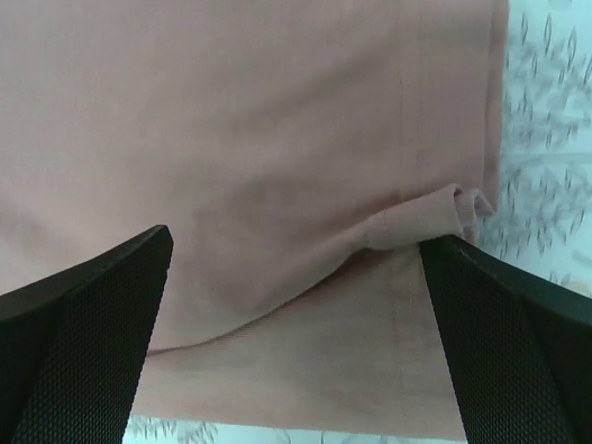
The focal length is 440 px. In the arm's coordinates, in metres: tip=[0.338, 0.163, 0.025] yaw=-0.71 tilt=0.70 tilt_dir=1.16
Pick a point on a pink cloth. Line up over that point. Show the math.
Pink cloth: pixel (265, 79)
Where the gripper would land: (303, 225)
Gap right in the image ~ -0.014 m
Gap up in the image ~ 0.051 m
Image right, in the arm's axes = (cos(yaw), sin(yaw)) = (cos(-0.71), sin(-0.71)) = (0.758, -0.652)
Image up, in the arm's axes = (-sin(yaw), cos(yaw)) = (0.652, 0.758)
Move = gap right * image right + gap up * image up = -0.014 * (0.758, -0.652) + 0.051 * (0.652, 0.758) = (0.023, 0.048) m
Goal = tip + move = (0.338, 0.163) + (0.023, 0.048) = (0.361, 0.211) m
Length of the move = sqrt(0.023**2 + 0.048**2) = 0.053 m
Lined up already (within 0.02 m)? 0.053 >= 0.02, so no
